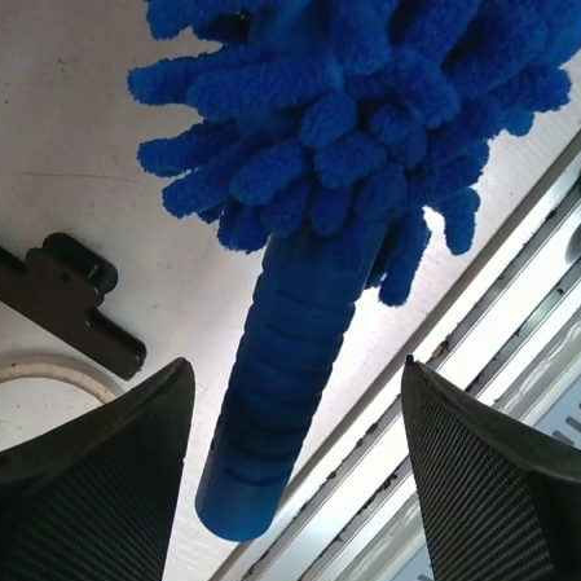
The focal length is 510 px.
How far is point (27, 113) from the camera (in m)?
0.214
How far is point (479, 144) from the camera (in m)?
0.101
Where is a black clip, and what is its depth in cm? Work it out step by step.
Pixel: (61, 284)
Edge pixels: (32, 319), (79, 245)
Size in pixels = sqrt((79 - 32)**2 + (319 - 245)**2) = 88 px
True size ~ 4.1 cm
Depth = focal length * true size / size in pixels = 510 * 4.1 / 88 = 23.8 cm
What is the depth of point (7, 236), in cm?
22.9
